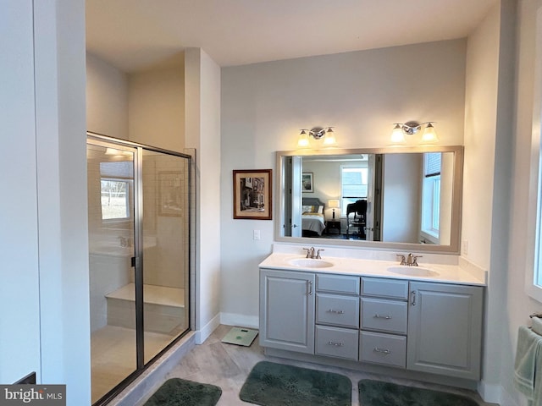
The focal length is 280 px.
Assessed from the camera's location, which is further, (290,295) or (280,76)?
(280,76)

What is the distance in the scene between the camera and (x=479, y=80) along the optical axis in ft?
7.43

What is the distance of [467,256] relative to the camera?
244cm

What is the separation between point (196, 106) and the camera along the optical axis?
2.78 m

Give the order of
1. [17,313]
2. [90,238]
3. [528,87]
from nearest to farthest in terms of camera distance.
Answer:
[17,313]
[528,87]
[90,238]

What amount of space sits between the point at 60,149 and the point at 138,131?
9.02 ft

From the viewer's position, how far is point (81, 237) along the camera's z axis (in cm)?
109

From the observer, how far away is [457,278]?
88.0 inches

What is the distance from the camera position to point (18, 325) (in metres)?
0.59

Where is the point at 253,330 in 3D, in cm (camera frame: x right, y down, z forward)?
(-20, 143, 311)

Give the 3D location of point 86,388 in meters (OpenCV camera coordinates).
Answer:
(-0.73, 0.74, 1.10)

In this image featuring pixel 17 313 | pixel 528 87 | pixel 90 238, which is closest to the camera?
pixel 17 313

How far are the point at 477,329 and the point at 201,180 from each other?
8.82 ft

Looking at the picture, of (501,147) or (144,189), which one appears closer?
(501,147)

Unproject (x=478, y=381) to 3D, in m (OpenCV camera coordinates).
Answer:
(1.62, 1.40, 2.17)

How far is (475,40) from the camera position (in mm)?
2338

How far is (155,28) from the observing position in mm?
2385

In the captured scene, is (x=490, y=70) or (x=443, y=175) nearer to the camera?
(x=490, y=70)

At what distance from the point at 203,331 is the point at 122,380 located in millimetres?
912

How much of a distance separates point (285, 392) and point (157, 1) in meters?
3.12

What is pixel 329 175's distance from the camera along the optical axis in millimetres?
2930

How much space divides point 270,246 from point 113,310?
163cm

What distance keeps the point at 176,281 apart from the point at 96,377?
1.01m
